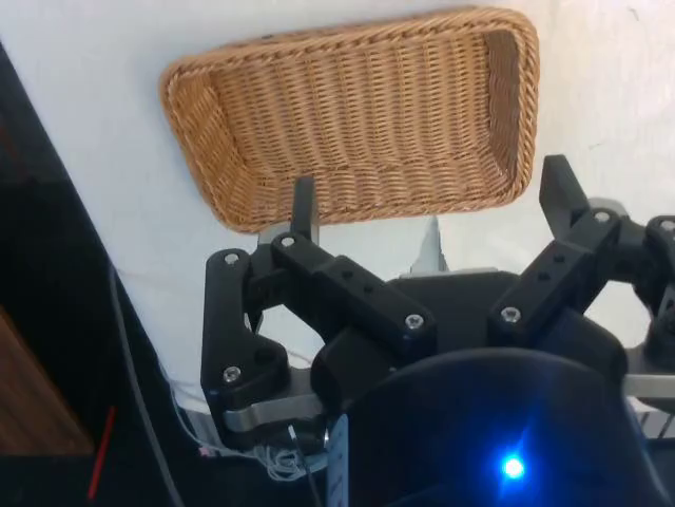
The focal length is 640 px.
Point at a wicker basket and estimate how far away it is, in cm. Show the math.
Position in the image: (408, 115)
Edge pixels: (183, 150), (536, 100)
Span in the image = √((536 − 183)² + (150 − 100)²) = 357 px
Real span ≈ 29.6 cm
Distance from the camera = focal length × real span ÷ span in the image = 640 × 29.6 ÷ 357 = 53.1 cm
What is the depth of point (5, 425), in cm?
107.8
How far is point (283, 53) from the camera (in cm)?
48.7
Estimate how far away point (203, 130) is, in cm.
56.2
